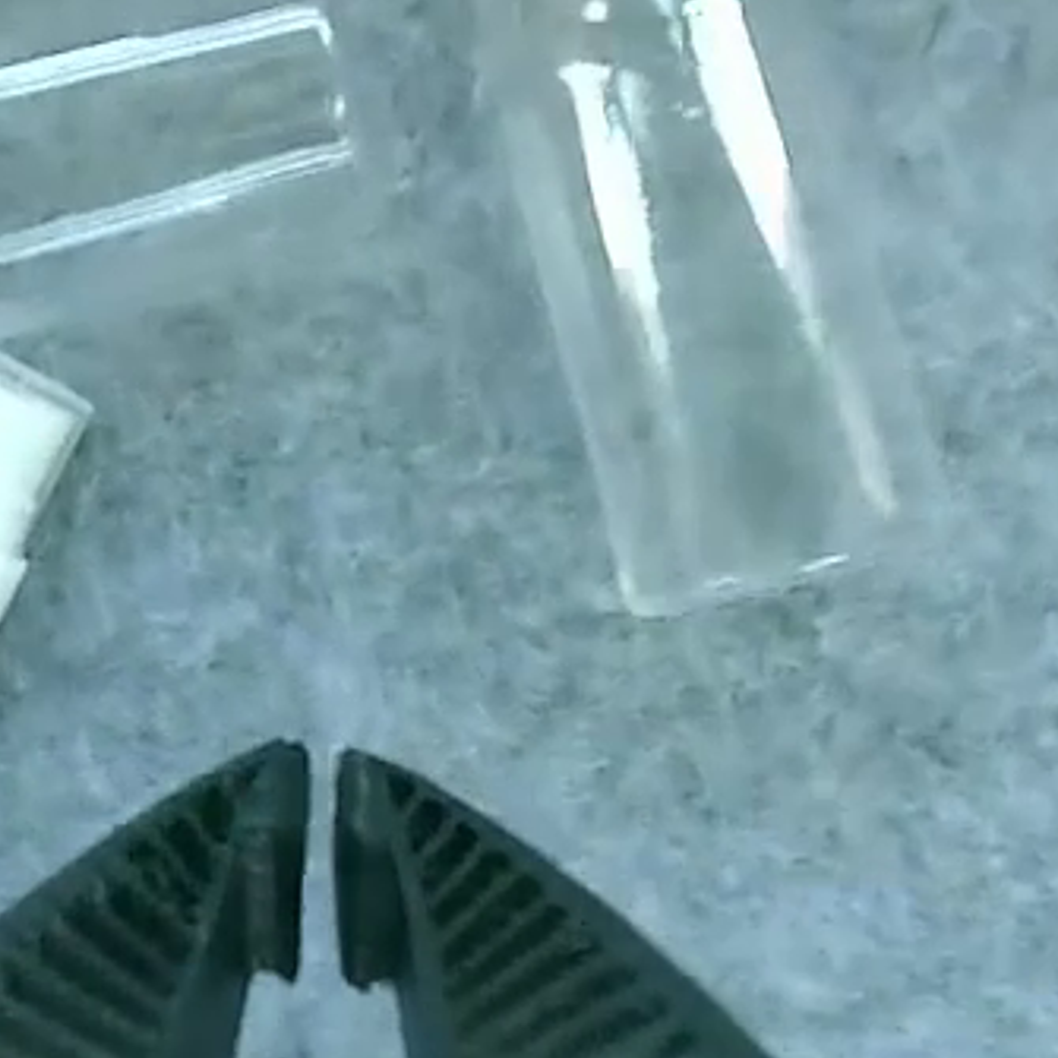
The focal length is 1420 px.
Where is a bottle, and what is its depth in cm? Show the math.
Position in the image: (690, 187)
Endpoints: (520, 212), (837, 126)
Span in the image = √((837 - 520)² + (212 - 126)²) = 328 px
Real span ≈ 4.7 cm
Distance = focal length · real span / span in the image = 1420 · 4.7 / 328 = 20.3 cm
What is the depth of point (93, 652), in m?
0.203
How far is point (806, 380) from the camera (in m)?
0.202
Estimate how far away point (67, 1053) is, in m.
0.091
